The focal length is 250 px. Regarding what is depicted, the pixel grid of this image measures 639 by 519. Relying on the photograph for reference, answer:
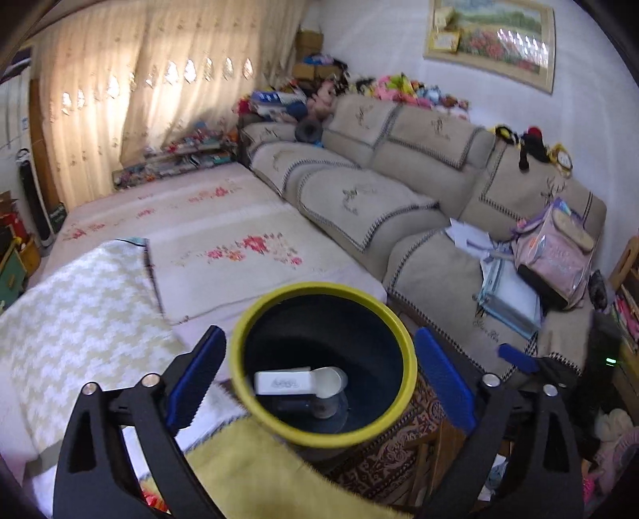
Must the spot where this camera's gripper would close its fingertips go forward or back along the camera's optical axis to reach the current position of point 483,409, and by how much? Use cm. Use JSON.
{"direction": "back", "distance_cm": 7.6}

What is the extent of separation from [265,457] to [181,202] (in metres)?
1.753

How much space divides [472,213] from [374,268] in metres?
0.644

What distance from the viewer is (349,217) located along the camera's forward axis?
1.108 meters

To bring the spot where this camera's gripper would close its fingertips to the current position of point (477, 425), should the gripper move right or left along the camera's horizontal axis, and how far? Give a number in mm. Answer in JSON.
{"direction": "right", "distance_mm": 47}

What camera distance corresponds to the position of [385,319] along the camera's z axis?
1.121 feet

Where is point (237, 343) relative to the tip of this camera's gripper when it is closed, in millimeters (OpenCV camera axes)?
(-94, 61, 142)

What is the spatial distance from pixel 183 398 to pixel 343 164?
1.719m

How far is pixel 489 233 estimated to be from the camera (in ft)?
3.355

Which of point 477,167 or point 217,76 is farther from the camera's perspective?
point 217,76

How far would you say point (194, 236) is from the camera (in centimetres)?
122.9

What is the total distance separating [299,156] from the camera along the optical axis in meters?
1.534

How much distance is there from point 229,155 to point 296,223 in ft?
4.437

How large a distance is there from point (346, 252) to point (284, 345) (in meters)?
0.894

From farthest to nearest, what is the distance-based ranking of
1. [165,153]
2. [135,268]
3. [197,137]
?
[197,137]
[165,153]
[135,268]

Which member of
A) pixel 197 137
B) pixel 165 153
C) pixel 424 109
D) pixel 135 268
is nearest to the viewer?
pixel 135 268

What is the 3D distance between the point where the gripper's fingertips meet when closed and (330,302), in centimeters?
24.8

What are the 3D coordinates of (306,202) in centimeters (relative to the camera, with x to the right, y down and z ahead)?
(-6.1, -34.4, 135.2)

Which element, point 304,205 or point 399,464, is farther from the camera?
point 304,205

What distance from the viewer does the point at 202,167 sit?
6.653ft

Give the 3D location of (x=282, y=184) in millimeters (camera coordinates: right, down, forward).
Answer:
(-227, -514, 1540)

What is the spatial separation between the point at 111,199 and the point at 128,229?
0.761m

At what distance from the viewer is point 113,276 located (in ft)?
0.802

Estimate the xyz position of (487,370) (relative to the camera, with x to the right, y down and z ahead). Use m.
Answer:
(0.583, 0.365, 0.632)

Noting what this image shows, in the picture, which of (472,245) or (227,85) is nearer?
(472,245)

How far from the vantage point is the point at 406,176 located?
139.4 cm

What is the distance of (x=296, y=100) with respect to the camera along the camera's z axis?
1894 mm
